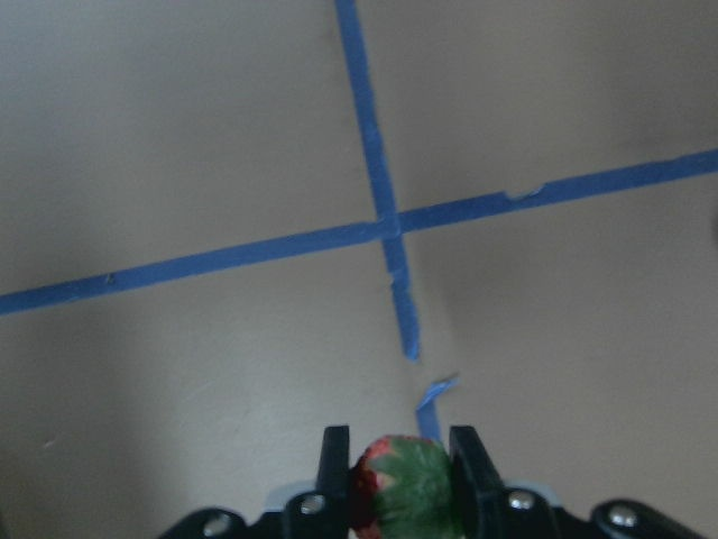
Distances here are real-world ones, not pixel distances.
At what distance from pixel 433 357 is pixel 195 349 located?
0.369 ft

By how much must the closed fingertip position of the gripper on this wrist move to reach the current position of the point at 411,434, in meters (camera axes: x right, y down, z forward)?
(0.011, 0.017, 0.079)

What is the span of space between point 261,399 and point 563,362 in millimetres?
139

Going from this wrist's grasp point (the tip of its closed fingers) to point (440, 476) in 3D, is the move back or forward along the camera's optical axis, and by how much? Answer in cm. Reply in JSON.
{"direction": "back", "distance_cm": 2.4}

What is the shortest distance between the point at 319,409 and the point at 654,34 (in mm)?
223

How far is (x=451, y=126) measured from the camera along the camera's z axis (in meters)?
0.233

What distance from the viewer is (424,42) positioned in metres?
0.233

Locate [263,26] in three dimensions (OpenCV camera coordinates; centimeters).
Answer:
(-4.5, -11.3, 24.0)

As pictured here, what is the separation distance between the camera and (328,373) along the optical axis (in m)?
0.242

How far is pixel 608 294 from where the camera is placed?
229 millimetres

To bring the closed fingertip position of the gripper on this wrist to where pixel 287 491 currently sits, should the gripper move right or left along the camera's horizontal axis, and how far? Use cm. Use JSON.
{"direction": "left", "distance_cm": 4.6}

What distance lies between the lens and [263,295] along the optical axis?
24.4 cm

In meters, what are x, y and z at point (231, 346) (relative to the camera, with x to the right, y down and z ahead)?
(-0.061, 0.035, 0.247)

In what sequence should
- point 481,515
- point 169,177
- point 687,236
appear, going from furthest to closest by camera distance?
1. point 169,177
2. point 687,236
3. point 481,515

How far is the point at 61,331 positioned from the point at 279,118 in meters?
0.150

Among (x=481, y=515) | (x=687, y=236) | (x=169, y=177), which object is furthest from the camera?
(x=169, y=177)

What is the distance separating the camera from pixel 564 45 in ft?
0.746

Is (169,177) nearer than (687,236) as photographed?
No

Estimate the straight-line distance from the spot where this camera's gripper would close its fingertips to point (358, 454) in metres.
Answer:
0.087

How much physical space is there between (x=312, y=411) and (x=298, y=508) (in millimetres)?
134

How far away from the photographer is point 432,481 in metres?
0.134

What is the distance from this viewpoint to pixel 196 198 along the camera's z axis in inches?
9.69

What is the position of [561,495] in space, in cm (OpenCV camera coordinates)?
(9.0, 10.1, 23.4)

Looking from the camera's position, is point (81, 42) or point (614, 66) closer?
point (614, 66)

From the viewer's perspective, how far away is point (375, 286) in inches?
9.41

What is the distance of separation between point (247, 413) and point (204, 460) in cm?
3.2

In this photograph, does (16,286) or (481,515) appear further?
(16,286)
